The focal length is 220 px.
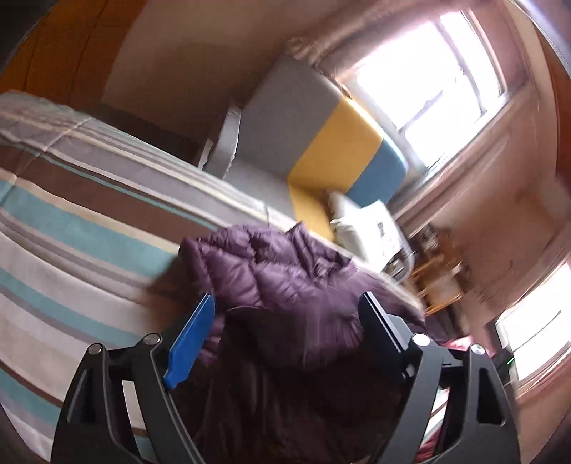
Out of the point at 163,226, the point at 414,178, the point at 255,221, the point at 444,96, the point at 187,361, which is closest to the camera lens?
the point at 187,361

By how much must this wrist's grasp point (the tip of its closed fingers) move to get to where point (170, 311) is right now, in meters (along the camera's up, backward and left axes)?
(-0.040, -0.066, 0.118)

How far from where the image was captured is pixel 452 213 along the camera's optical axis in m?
1.852

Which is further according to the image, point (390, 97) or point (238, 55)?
point (390, 97)

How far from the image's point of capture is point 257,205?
1.306 feet

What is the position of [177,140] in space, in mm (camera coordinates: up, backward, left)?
(594, -1112, 643)

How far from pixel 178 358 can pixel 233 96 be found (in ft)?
4.257

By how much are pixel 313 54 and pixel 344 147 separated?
536 mm

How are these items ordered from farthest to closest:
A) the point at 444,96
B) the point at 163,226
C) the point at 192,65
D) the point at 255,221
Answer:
the point at 444,96
the point at 192,65
the point at 255,221
the point at 163,226

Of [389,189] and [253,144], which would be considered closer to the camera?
[253,144]

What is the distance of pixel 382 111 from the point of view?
1208 millimetres

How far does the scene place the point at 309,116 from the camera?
35.60 inches

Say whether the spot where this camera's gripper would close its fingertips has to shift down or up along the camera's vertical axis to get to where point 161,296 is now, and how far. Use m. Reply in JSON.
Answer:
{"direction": "down", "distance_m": 0.025}

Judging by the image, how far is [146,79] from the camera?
2.718ft

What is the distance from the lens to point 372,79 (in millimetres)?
1061

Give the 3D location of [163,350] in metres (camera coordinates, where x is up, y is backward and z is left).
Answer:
(-0.042, -0.065, 0.045)

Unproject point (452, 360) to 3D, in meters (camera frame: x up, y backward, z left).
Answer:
(-0.046, -0.056, -0.064)

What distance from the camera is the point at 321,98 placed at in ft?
2.839

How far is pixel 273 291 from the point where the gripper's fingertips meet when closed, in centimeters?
11.1

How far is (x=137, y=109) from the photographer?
93.7 centimetres

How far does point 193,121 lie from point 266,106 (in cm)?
52.2

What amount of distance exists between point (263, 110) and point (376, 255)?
0.797 metres

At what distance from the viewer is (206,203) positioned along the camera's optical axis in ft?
1.057

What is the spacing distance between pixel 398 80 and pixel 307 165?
96.5cm

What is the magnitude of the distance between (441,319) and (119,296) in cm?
280.6

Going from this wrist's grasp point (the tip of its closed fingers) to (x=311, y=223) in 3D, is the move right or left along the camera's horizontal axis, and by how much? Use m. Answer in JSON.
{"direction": "right", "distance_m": 0.112}
